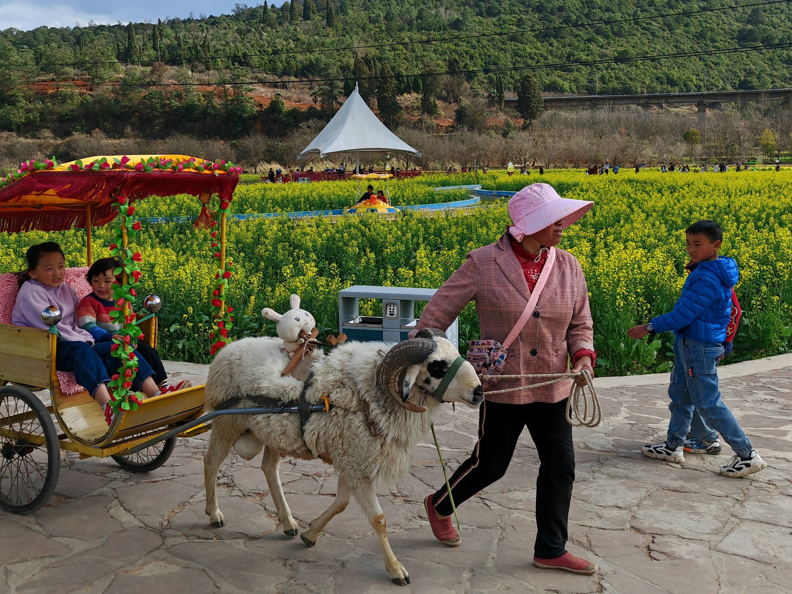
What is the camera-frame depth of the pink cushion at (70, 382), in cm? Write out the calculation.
Edge pixels: (60, 389), (85, 389)
Physical span across the view ≈ 16.2 cm
Span in the image = 85 − 60 = 25 px
Focal length ≈ 700 px
Distance from the camera = focal length × physical span ÷ span in the image = 700 × 16.2 ÷ 25 = 453.6 cm
